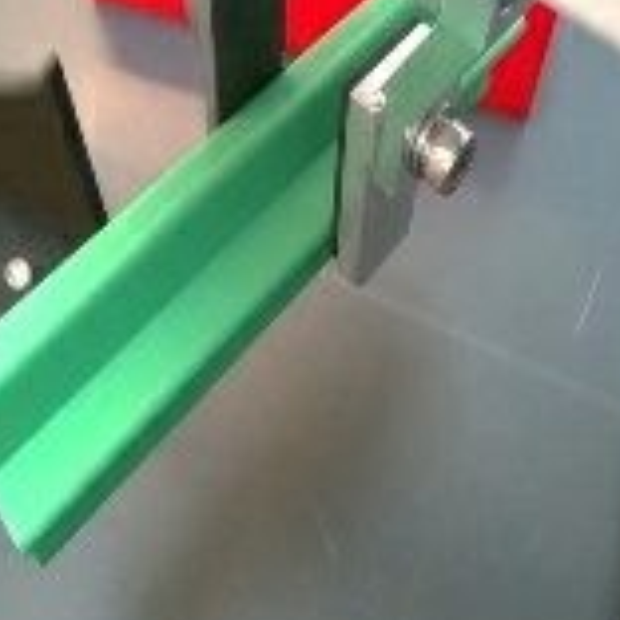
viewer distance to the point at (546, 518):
20.9 cm
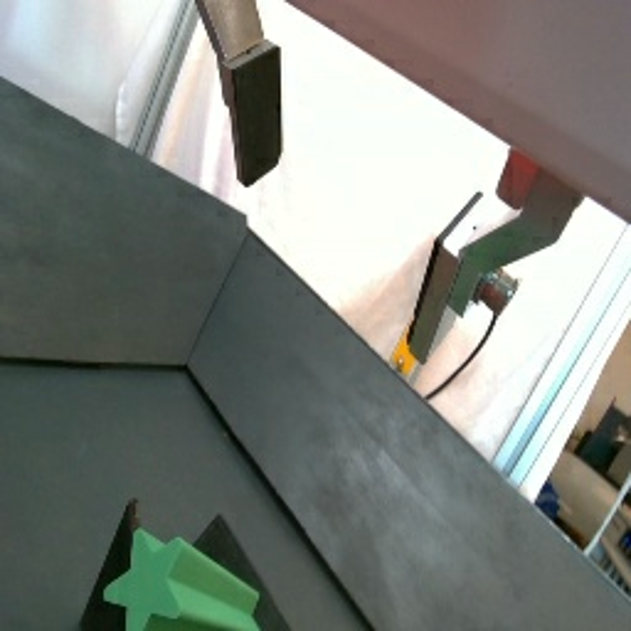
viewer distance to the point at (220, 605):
21.4 cm
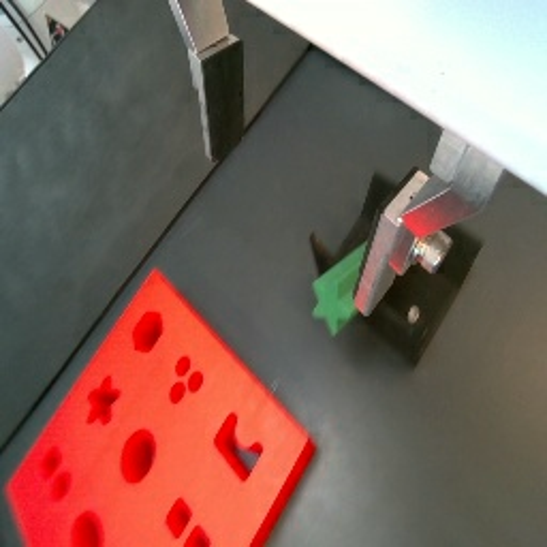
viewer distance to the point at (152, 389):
33.8 cm
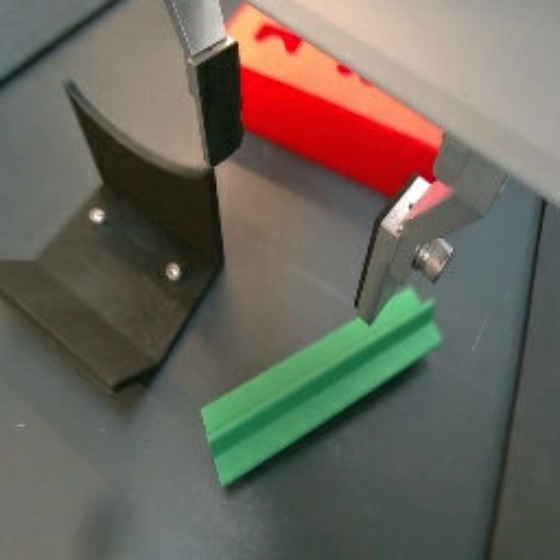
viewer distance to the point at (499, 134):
6.1 cm
